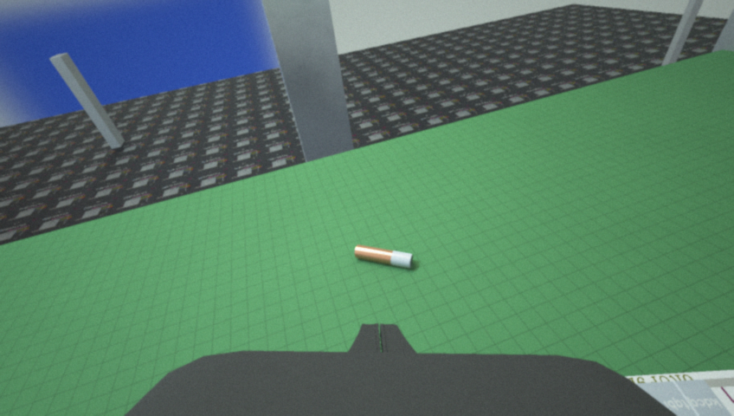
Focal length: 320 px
the battery left-right offset from the gripper axis	right: 9 mm
the battery approach depth from the gripper tips	115 mm
point 32,369 from gripper fingertips	250 mm
